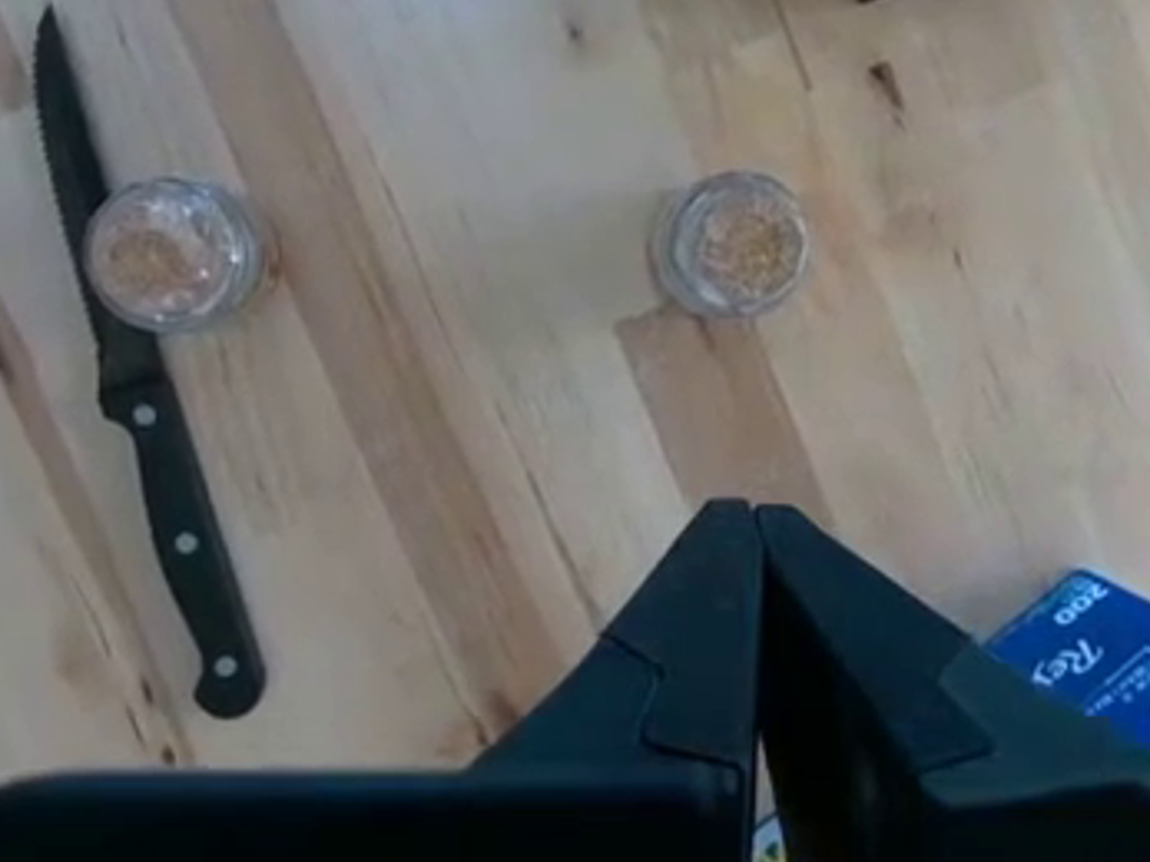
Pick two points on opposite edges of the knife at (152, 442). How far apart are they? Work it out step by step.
Real span ≈ 19.9 cm
Edge pixels: (33, 68), (240, 715)
Span in the image = √((240 − 33)² + (715 − 68)²) = 679 px
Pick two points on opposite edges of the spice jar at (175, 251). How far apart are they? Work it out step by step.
Real span ≈ 3.7 cm
Edge pixels: (175, 180), (175, 329)
Span in the image = 329 − 180 = 149 px
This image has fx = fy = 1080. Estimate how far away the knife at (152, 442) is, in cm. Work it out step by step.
Distance from the camera = focal length × real span ÷ span in the image = 1080 × 19.9 ÷ 679 = 31.7 cm
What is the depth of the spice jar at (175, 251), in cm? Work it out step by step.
Distance from the camera = focal length × real span ÷ span in the image = 1080 × 3.7 ÷ 149 = 26.8 cm
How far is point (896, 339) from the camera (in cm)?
35.8
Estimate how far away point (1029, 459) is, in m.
0.369
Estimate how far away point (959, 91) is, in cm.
35.6
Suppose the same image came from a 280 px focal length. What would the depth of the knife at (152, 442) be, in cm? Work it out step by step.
Distance from the camera = focal length × real span ÷ span in the image = 280 × 19.9 ÷ 679 = 8.2 cm
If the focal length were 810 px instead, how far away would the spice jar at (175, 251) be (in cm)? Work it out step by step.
Distance from the camera = focal length × real span ÷ span in the image = 810 × 3.7 ÷ 149 = 20.1 cm
